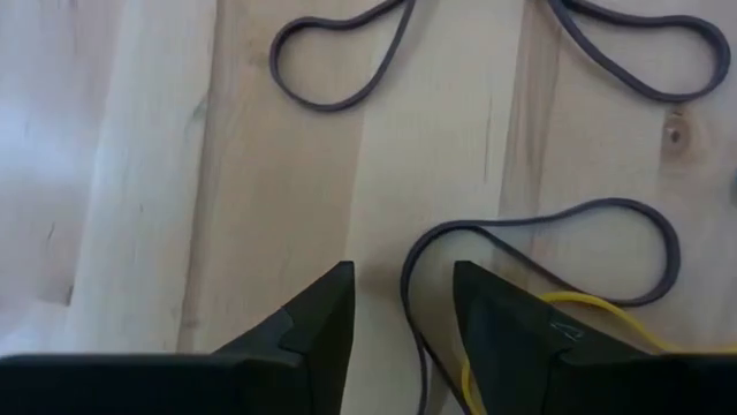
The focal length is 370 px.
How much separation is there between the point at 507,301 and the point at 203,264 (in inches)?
3.60

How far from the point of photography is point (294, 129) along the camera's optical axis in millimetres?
118

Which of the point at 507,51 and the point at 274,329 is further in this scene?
the point at 507,51

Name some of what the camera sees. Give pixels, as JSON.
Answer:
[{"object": "grey band", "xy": [541, 271]}, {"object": "yellow band", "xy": [577, 297]}]

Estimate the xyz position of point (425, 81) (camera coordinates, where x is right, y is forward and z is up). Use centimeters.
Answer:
(1.7, 11.5, 4.0)

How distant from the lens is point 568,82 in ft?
0.363

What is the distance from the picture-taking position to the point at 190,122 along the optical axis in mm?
121

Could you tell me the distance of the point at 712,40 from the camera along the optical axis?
0.352ft

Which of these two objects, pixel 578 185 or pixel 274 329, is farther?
pixel 578 185

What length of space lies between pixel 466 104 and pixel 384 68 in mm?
28

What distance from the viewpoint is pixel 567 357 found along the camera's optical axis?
0.185 ft

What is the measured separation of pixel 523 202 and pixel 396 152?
0.040 m

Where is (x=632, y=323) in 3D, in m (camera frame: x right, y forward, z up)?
(0.075, 0.106, -0.032)

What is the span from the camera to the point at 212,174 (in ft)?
0.392

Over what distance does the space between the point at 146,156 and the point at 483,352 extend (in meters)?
0.117

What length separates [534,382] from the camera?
0.210 feet

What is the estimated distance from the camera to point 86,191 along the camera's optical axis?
123 millimetres
